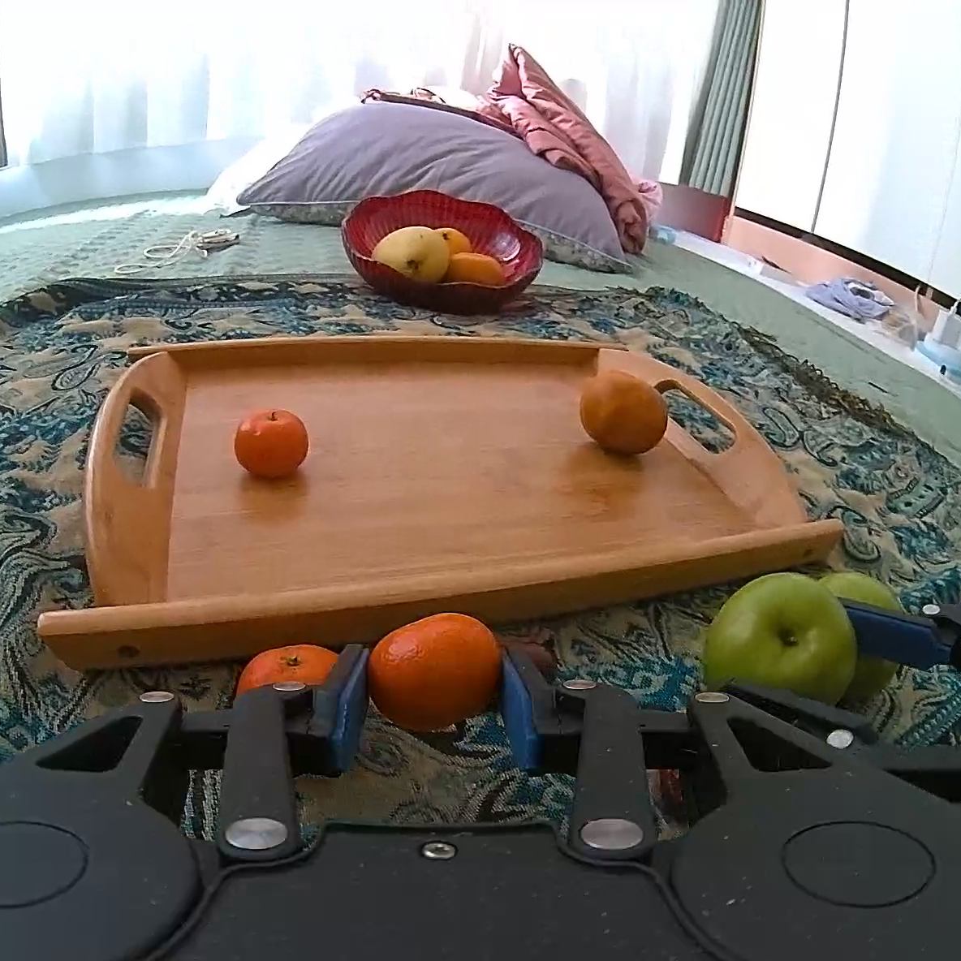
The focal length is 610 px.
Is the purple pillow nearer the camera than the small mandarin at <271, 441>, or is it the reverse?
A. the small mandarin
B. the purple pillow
A
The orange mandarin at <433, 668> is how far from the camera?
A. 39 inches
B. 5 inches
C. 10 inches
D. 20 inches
B
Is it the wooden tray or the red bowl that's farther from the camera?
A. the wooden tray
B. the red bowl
B
